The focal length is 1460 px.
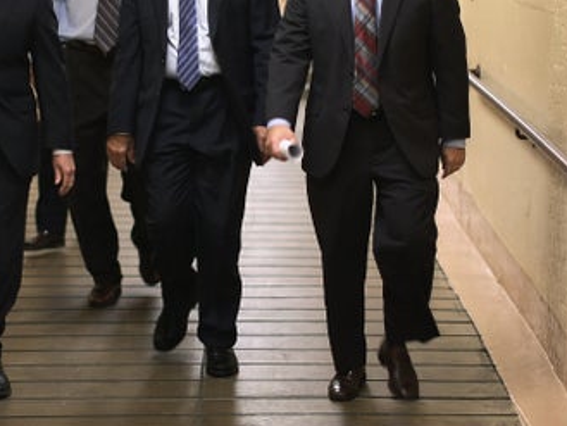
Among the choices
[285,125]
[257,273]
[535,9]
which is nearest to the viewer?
[285,125]

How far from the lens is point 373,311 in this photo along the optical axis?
5.53m

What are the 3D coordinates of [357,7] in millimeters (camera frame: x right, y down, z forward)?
(209, -583, 4189)

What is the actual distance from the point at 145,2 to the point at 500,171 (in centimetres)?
190

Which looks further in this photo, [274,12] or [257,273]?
[257,273]

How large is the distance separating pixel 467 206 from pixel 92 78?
2069 mm

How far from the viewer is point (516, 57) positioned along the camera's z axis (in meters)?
5.54

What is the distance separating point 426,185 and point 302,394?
2.66 feet

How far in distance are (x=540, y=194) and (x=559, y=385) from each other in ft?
2.46

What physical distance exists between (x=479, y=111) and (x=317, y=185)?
2.39 meters

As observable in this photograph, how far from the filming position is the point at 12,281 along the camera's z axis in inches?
177

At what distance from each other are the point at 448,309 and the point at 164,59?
1.61 meters

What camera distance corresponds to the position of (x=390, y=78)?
4164 millimetres

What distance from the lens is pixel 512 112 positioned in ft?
16.9

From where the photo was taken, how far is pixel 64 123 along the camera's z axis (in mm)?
4565

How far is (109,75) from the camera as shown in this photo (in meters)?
5.43

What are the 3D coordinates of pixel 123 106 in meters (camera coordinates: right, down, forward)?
(-0.51, -0.34, 4.63)

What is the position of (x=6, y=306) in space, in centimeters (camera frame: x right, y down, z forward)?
(-86, 29, 450)

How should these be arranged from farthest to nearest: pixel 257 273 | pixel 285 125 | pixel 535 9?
1. pixel 257 273
2. pixel 535 9
3. pixel 285 125

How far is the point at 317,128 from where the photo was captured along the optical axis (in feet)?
13.9

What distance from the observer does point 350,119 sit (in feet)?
13.8

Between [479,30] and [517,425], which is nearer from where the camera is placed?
[517,425]
